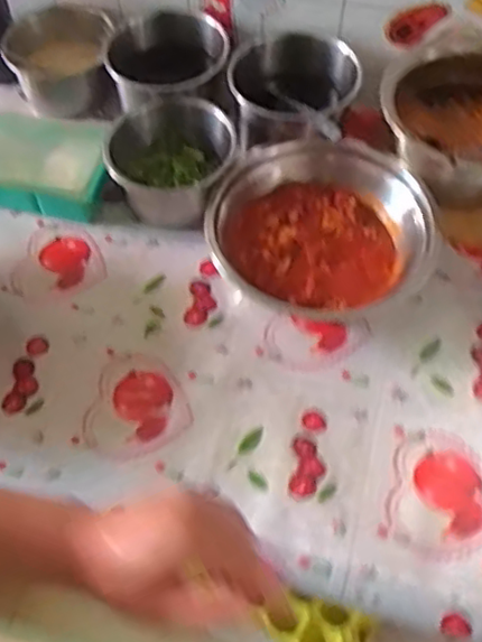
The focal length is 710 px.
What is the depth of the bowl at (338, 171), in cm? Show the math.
Edge pixels: (203, 230), (437, 230)
Physical span ≈ 25.9 cm
Span in pixels = 437 - 203 = 234 px
Distance from the camera = focal length · physical span / span in pixels = 710 · 25.9 / 234 = 78.6 cm
